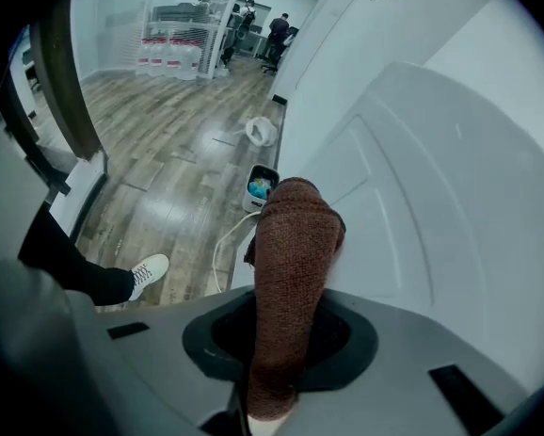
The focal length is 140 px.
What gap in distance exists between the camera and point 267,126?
119.5 cm

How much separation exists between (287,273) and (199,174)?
96.8 centimetres

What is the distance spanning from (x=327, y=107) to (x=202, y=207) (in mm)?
800

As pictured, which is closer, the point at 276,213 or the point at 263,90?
the point at 276,213

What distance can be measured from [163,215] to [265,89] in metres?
2.372

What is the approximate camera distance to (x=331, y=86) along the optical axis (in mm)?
471

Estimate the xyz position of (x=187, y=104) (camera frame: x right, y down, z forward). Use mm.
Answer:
(-852, -1108, 1080)

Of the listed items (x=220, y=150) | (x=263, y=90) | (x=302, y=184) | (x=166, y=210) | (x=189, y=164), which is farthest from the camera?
(x=263, y=90)

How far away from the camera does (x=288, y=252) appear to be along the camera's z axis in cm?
7.6

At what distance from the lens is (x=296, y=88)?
1.340 metres

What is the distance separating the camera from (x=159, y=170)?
2.488 ft

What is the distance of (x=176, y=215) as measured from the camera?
70.9 cm

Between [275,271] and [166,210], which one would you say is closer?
[275,271]

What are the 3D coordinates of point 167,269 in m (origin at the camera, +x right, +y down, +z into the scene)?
(-0.511, 0.251, 0.591)

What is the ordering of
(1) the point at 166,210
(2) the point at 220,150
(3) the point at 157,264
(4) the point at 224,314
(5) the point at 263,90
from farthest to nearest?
(5) the point at 263,90 > (2) the point at 220,150 > (1) the point at 166,210 > (3) the point at 157,264 > (4) the point at 224,314

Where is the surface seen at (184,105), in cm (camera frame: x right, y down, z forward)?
(-86.9, -108.5, 106.3)

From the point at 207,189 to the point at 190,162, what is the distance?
10.06 inches

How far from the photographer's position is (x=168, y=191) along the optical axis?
73.8cm

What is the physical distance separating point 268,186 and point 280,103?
67.88 inches

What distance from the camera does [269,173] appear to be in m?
0.848

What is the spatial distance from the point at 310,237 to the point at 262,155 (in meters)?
1.173

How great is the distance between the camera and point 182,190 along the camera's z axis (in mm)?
772

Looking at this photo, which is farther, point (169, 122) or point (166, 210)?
point (169, 122)
